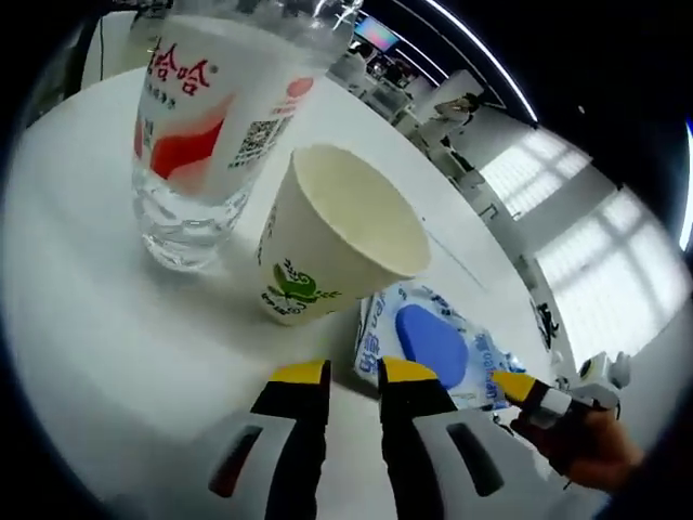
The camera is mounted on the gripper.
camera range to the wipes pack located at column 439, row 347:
0.192 m
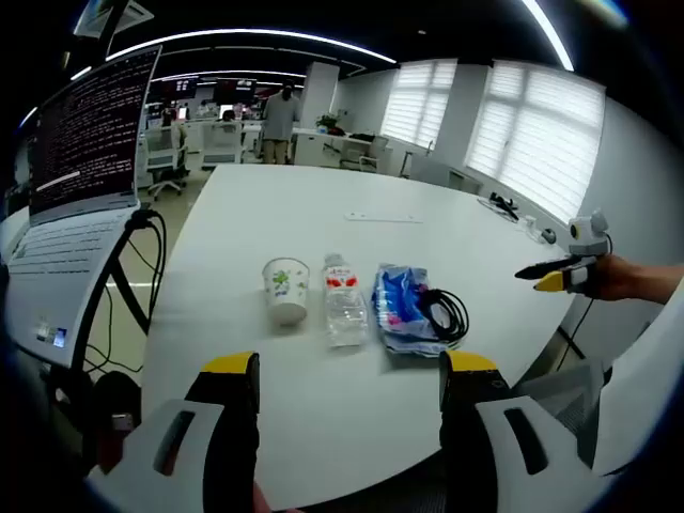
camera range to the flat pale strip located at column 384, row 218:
0.716 m
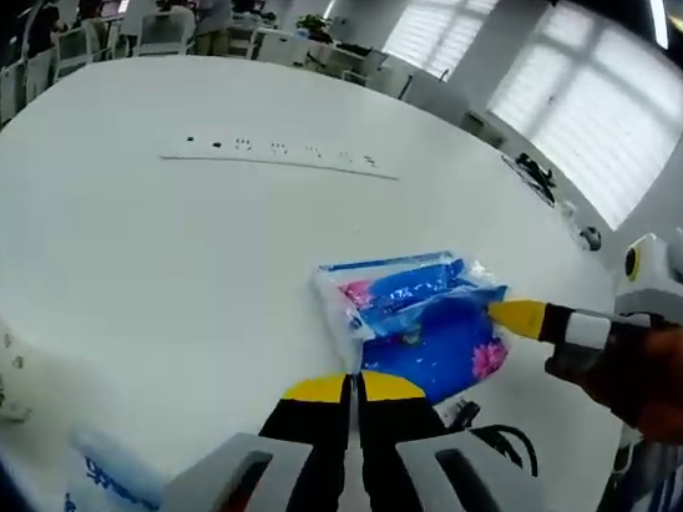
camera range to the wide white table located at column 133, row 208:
0.157 m
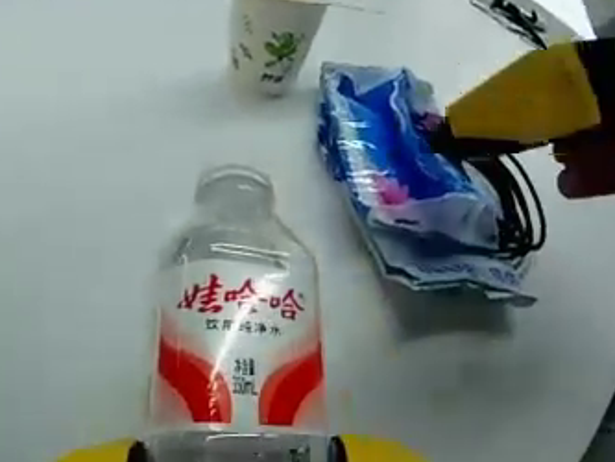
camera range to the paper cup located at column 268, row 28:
0.235 m
